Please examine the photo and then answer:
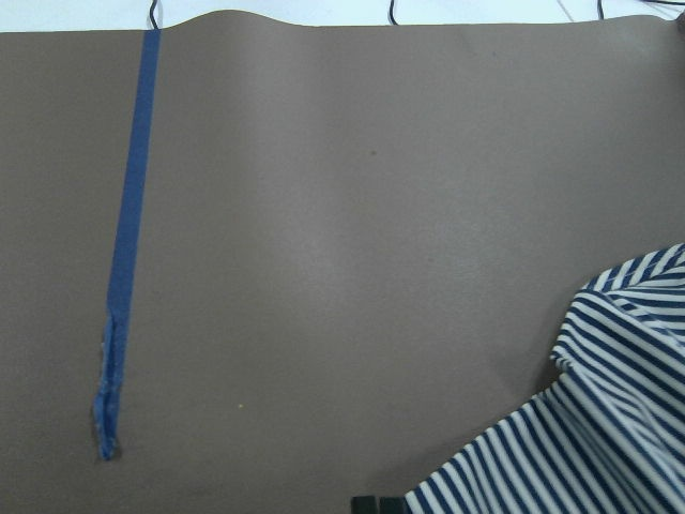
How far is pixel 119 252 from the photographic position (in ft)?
0.723

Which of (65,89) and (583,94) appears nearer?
(65,89)

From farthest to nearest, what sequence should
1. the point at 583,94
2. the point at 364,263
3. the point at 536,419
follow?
the point at 583,94 → the point at 364,263 → the point at 536,419

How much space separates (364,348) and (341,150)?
0.113 metres

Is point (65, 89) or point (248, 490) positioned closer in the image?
point (248, 490)

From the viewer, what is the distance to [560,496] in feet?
0.584

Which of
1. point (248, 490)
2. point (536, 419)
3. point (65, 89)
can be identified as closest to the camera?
point (248, 490)

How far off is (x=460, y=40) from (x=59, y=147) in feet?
0.826

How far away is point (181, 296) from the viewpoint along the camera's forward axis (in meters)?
0.211

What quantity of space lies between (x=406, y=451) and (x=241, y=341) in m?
0.077

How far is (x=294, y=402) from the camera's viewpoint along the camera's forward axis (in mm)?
190

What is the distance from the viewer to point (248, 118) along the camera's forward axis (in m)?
0.273

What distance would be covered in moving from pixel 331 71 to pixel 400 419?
21.0 centimetres

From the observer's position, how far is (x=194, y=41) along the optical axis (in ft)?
0.998

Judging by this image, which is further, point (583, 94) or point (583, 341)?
point (583, 94)

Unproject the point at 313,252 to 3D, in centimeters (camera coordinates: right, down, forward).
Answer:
(-1.4, -0.4, 22.8)

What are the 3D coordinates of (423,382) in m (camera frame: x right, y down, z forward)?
(0.032, 0.049, 0.198)

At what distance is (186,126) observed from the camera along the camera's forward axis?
266 mm

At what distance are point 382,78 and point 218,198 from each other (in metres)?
0.131

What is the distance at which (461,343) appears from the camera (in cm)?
20.9

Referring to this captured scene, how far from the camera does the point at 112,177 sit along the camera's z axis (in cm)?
24.4

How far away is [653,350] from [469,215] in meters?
0.098

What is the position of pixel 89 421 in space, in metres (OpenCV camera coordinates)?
(-0.092, 0.059, 0.181)
